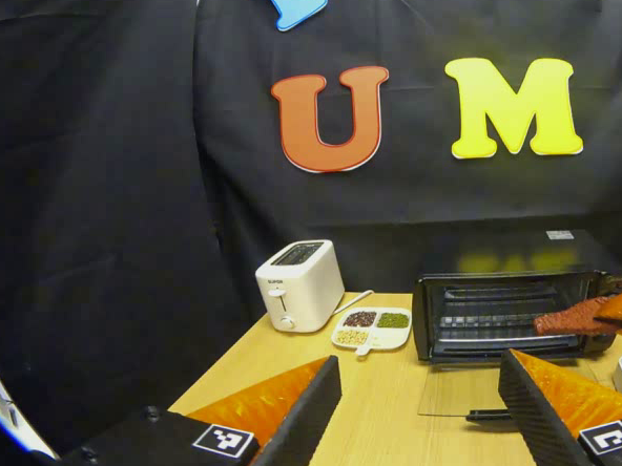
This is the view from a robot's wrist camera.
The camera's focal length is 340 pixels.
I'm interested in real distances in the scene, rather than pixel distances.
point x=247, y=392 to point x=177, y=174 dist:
816 mm
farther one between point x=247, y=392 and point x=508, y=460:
point x=508, y=460
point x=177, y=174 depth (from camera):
826 mm
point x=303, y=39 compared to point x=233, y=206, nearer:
point x=303, y=39
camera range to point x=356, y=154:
768 mm
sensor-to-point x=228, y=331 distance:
958 mm
